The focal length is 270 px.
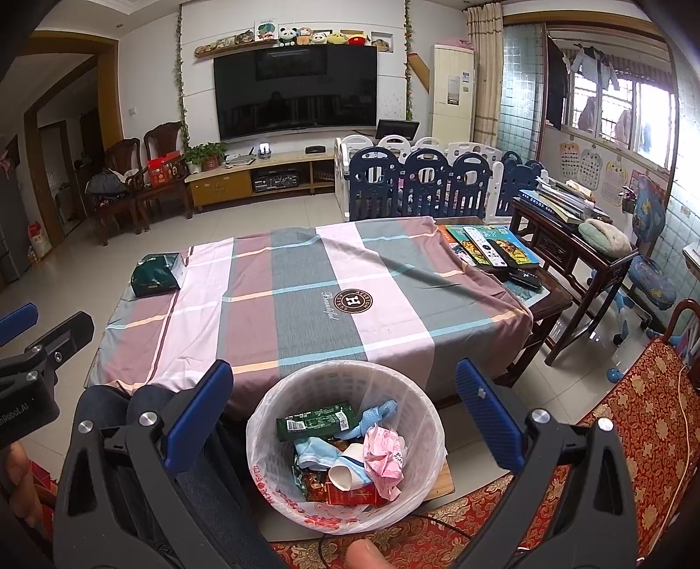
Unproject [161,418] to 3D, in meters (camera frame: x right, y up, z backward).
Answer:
(-0.060, -0.044, -0.064)

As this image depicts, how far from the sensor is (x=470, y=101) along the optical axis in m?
2.10

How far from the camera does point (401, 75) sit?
228.1 centimetres

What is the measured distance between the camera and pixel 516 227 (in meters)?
1.03

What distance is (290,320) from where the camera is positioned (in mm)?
542

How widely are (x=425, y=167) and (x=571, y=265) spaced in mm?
1237

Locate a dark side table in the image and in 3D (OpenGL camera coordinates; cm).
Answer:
(565, 245), at (82.8, 14.5, -76.8)

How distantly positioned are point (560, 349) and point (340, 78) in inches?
114.62

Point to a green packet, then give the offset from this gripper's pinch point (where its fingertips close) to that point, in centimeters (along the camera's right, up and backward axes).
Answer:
[315, 420], offset (-5.5, -19.9, -29.2)

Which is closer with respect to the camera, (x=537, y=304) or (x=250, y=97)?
(x=537, y=304)

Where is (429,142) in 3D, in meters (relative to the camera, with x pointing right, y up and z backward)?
(0.858, 1.462, -2.431)

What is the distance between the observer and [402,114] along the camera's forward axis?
8.437ft

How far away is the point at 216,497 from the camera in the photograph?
0.828 ft

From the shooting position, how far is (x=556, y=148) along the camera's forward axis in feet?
8.28

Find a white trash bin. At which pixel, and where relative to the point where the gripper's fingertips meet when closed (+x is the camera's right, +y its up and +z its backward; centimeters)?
[280, 420], offset (-11.0, -18.8, -26.4)

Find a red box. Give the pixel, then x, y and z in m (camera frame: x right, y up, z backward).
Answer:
(355, 497), at (0.013, -0.359, -0.349)

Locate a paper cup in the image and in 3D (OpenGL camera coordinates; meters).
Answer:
(346,473), at (-0.001, -0.295, -0.345)

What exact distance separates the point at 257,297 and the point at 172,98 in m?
2.94

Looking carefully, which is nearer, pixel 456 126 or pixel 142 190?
pixel 142 190

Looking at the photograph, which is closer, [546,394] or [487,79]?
[546,394]

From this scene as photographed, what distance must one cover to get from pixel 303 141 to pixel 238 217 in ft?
3.62

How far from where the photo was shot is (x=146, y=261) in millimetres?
593

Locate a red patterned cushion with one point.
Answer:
(635, 416)
